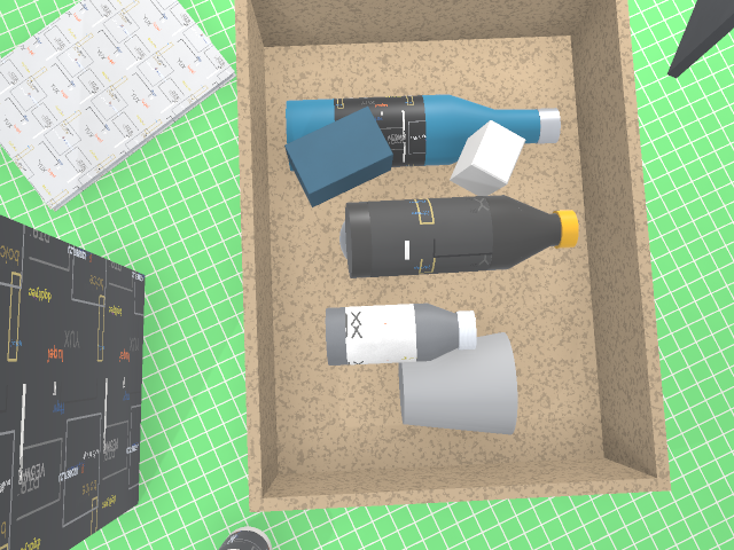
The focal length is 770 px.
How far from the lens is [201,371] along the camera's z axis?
670mm

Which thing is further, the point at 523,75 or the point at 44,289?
the point at 523,75

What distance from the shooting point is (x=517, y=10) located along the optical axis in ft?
2.136

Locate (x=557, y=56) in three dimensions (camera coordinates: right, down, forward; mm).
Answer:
(175, -200, 705)

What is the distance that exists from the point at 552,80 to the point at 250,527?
0.478 m

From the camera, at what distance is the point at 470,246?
575 mm

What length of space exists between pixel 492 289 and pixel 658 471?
207 millimetres

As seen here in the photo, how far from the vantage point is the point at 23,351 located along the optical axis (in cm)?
42.7

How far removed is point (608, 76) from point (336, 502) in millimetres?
390

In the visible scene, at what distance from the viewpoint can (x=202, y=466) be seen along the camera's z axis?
0.661 metres

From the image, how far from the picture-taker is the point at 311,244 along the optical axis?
2.235 feet

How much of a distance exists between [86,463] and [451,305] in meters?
0.323

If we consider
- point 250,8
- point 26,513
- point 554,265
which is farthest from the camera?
point 554,265

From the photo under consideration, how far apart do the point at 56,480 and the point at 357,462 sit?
10.36 inches

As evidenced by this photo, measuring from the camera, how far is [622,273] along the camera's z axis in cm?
60.1

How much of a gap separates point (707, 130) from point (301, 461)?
472 mm

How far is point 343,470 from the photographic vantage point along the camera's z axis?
2.164ft

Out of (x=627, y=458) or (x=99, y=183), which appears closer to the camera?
(x=627, y=458)

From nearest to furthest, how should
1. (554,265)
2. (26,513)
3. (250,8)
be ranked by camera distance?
1. (26,513)
2. (250,8)
3. (554,265)

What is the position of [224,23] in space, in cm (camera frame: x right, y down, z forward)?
(-13.1, -23.1, 70.6)

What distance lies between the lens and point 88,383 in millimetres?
533

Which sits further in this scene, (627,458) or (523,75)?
(523,75)

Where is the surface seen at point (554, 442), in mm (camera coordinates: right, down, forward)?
(162, 145, 666)
